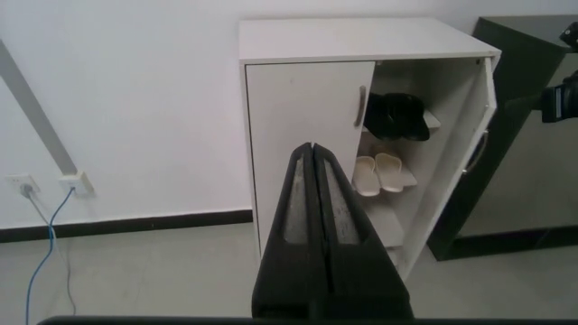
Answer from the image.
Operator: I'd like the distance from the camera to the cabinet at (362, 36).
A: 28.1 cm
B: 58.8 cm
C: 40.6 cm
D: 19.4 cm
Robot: B
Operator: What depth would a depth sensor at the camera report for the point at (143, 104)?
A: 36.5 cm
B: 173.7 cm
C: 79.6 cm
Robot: C
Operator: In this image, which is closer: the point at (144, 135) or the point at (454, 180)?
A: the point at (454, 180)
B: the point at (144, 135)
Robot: A
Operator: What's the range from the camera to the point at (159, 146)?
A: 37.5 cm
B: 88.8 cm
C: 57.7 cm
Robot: B
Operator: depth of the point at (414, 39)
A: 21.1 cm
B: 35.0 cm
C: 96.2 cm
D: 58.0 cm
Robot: D
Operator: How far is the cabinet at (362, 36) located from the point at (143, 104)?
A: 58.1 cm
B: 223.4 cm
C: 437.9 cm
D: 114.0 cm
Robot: A
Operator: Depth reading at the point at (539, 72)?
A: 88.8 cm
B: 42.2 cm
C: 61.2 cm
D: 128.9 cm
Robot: C
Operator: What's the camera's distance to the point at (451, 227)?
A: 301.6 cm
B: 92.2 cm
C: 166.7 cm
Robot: B
